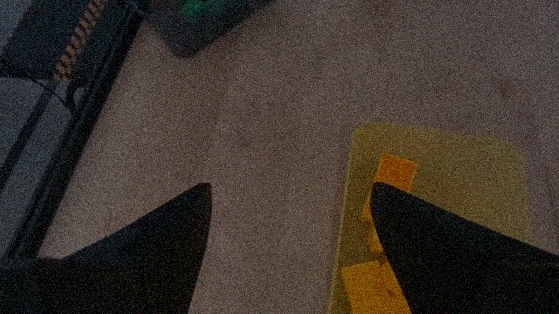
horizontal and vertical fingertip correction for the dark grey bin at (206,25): Left by 8 centimetres, up by 7 centimetres
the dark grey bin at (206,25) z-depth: 37 centimetres
